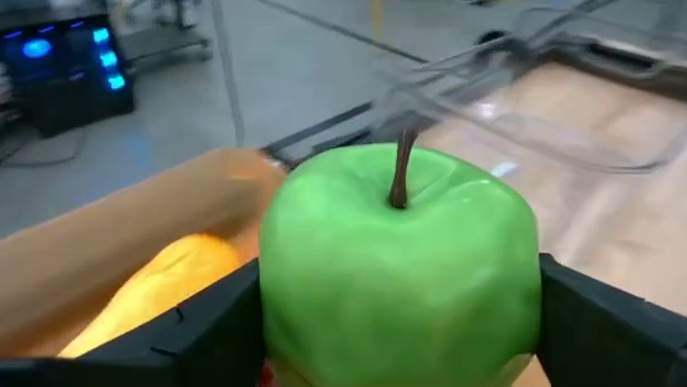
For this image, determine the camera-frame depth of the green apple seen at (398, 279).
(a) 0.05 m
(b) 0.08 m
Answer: (b)
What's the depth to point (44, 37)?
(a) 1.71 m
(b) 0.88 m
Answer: (a)
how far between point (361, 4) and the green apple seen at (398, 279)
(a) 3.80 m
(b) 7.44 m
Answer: (a)
